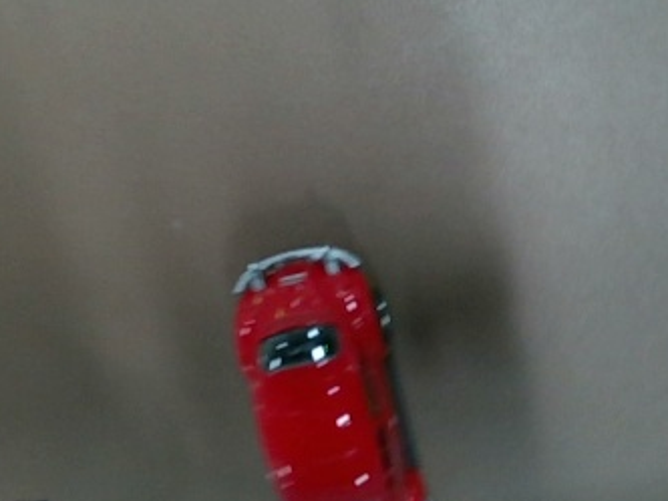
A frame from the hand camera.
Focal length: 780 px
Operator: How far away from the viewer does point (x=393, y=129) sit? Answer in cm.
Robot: About 24.0 centimeters
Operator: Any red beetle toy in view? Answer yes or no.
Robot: Yes
